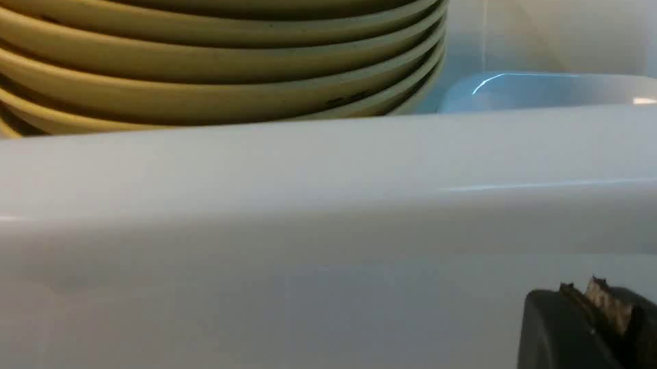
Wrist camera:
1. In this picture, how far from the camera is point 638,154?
Looks like 10.3 centimeters.
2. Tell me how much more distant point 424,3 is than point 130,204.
Roughly 12.7 centimeters farther from the camera.
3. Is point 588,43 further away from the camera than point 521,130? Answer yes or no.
Yes
